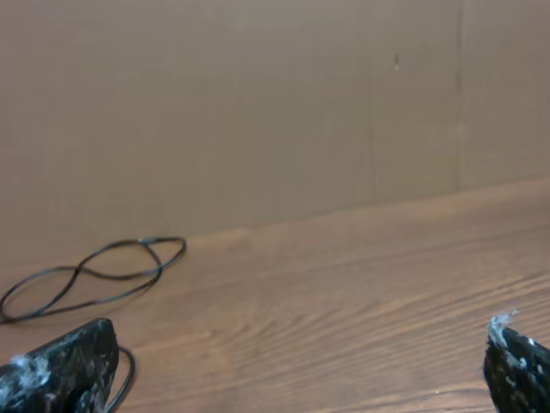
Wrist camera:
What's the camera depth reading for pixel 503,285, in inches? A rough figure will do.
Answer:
Roughly 15 inches.
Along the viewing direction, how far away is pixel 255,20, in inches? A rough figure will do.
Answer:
Roughly 21 inches.
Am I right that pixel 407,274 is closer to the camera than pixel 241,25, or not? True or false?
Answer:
True.
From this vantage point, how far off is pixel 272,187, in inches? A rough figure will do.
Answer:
Roughly 25 inches.
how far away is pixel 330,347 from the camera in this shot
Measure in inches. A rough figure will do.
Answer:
Roughly 14 inches.
